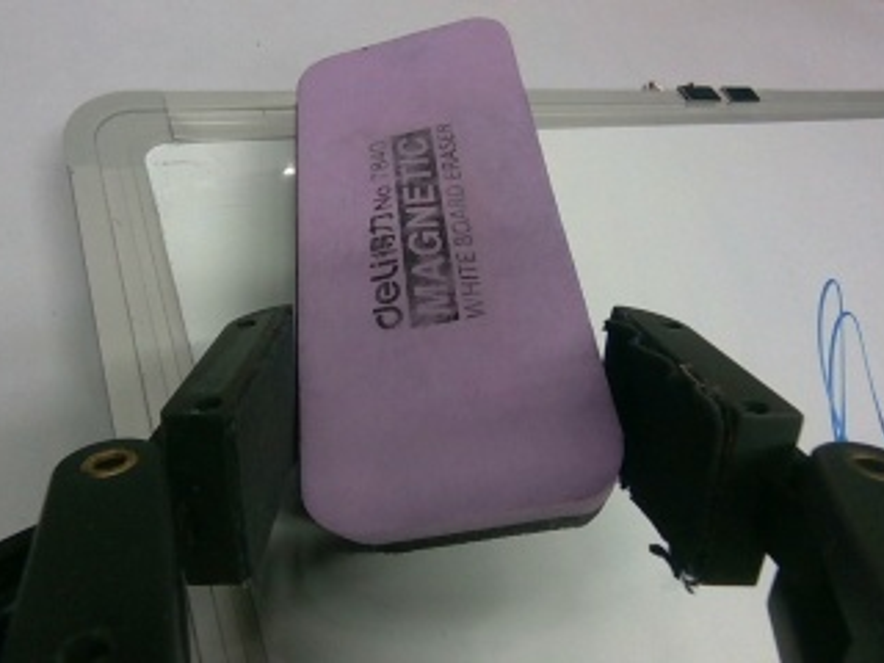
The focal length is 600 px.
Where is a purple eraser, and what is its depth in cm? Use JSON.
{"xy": [462, 437], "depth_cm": 8.4}
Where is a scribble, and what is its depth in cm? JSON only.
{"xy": [841, 327], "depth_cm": 19.5}
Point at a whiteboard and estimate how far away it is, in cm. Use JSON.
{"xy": [738, 222], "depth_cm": 20.7}
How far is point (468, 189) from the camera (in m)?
0.104
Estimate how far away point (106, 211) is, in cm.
13.5
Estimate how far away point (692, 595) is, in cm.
13.2
